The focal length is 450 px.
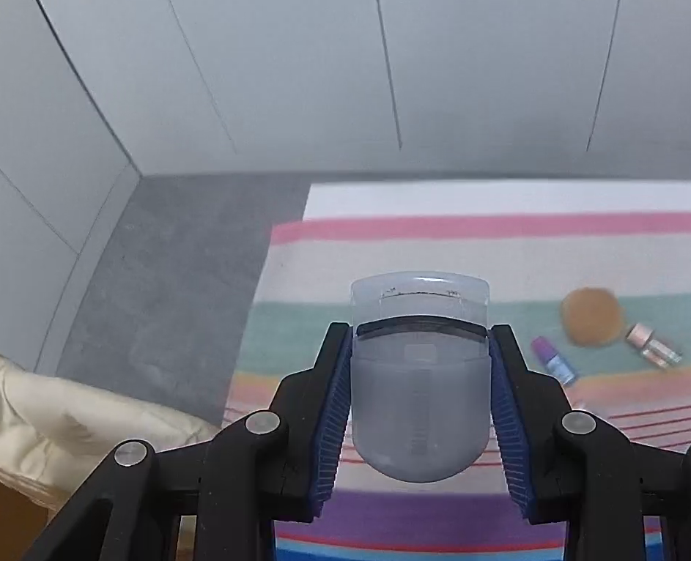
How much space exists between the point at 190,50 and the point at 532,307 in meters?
0.929

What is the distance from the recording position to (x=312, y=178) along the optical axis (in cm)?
120.7

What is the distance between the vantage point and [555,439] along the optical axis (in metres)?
0.078

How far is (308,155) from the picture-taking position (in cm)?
116.3

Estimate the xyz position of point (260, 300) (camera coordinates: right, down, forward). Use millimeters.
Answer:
(-96, 24, 504)

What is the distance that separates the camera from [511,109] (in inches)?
35.15

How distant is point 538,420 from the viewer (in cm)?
8.3

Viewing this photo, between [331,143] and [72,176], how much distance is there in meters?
0.758

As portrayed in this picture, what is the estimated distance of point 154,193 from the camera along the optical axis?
1.333 meters

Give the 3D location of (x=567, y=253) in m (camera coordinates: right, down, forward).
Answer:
(0.240, -0.025, 0.448)

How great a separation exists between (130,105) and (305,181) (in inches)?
22.22

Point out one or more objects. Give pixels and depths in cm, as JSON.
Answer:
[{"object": "white table", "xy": [508, 195], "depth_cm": 50.4}, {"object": "small pink bottle", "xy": [653, 345], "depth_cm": 36.3}, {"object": "round tan puff", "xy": [591, 316], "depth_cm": 39.5}, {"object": "small purple-capped bottle", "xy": [555, 359], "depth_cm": 38.1}, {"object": "striped cloth", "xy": [492, 528], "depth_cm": 33.6}, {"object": "translucent grey plastic case", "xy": [417, 389], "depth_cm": 10.9}]

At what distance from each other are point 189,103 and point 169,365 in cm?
65.9

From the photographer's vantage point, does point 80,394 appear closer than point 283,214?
Yes

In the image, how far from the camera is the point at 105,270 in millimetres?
1215

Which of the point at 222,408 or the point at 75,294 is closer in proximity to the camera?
the point at 222,408

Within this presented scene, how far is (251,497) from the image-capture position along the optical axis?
0.068 metres

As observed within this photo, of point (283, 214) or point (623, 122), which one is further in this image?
point (283, 214)
